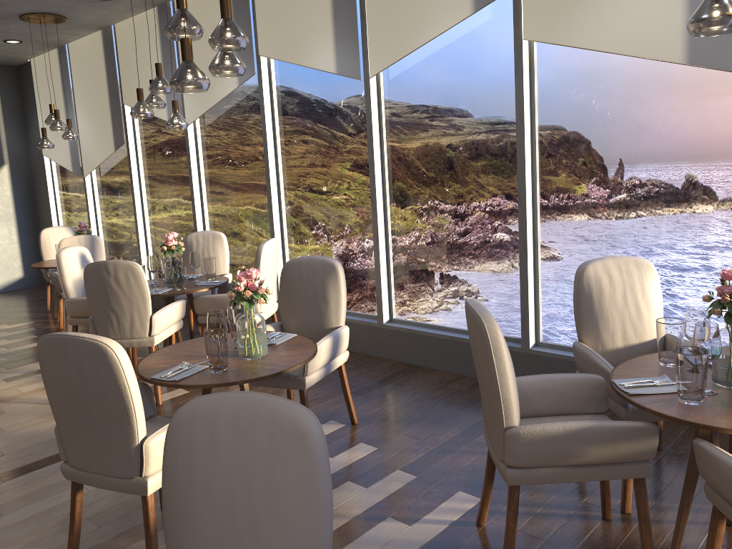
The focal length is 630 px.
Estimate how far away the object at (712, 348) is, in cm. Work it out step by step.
Endpoints: (704, 318), (712, 395)
True size: about 26.8 cm
Size in pixels = sqrt((712 - 704)^2 + (395 - 318)^2) = 77 px
Depth = focal length * true size / size in pixels = 630 * 26.8 / 77 = 219.3 cm
